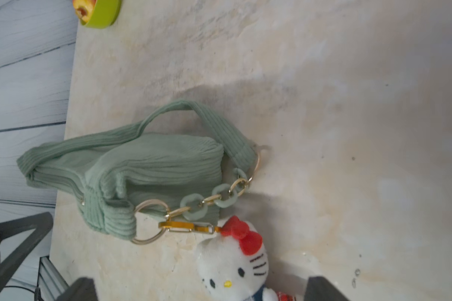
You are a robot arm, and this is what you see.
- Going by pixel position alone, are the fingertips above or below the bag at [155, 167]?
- below
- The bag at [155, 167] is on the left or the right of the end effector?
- left
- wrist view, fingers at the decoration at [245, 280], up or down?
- down
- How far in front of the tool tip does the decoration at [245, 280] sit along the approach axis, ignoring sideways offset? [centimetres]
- 5.1 cm
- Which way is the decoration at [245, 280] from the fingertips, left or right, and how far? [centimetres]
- right 3.0 cm
